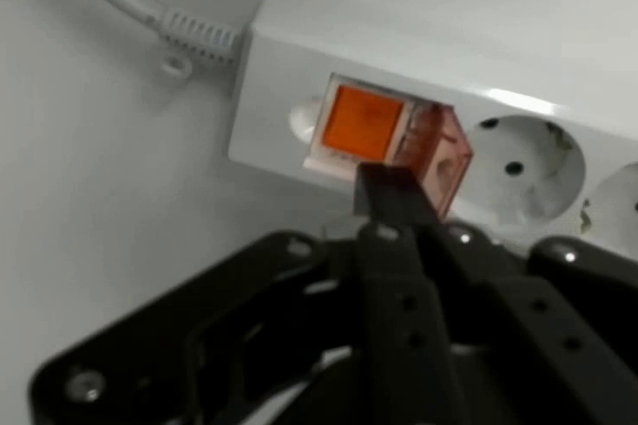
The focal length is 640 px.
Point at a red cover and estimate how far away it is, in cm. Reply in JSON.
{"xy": [446, 160], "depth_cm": 17.5}
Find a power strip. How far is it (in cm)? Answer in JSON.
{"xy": [590, 147], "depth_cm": 17.8}
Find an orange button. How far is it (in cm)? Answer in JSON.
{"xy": [362, 122], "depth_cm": 18.5}
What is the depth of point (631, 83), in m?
0.203
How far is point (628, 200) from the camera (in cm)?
19.2
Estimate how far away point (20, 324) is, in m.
0.318
